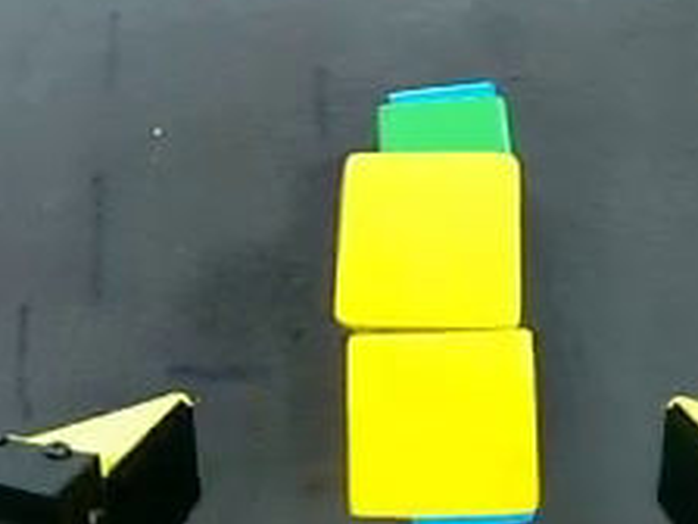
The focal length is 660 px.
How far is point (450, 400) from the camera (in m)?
0.104
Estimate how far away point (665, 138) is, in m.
0.212
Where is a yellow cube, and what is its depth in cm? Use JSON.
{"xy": [440, 403], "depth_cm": 10.4}
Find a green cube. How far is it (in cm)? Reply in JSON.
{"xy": [468, 123], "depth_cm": 15.1}
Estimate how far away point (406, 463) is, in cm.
10.2
